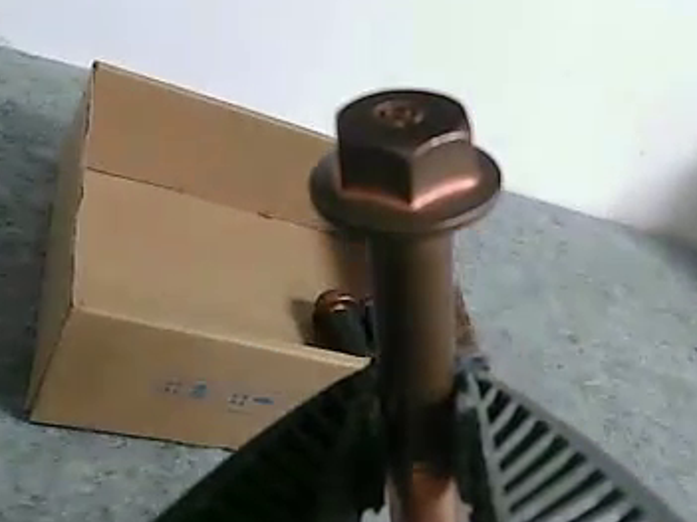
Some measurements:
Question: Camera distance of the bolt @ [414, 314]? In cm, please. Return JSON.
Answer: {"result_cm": 10.5}

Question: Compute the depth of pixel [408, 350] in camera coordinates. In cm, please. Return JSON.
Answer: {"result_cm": 10.9}

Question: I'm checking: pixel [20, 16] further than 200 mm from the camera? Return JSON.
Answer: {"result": true}

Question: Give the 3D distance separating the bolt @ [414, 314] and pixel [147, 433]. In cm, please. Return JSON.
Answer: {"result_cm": 21.7}

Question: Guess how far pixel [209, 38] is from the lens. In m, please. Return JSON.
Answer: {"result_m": 0.477}

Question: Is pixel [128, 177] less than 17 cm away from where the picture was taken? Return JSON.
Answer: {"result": false}

